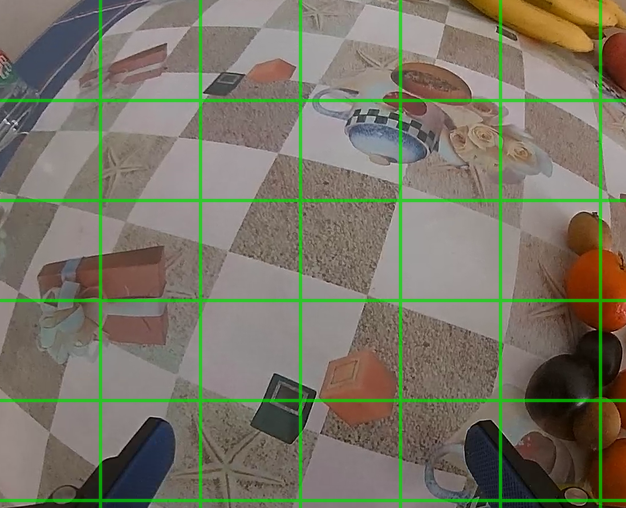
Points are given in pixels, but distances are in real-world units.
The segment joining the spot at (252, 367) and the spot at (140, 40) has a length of 30.6 centimeters.
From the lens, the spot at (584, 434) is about 10.4 centimeters away.
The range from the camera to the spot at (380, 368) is 13.7 centimeters.
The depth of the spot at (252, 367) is 14.0 centimeters.
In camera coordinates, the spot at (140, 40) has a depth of 25.2 centimeters.
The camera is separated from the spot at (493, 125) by 18.8 centimeters.
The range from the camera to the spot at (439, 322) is 14.3 centimeters.
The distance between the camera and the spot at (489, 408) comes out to 12.6 centimeters.
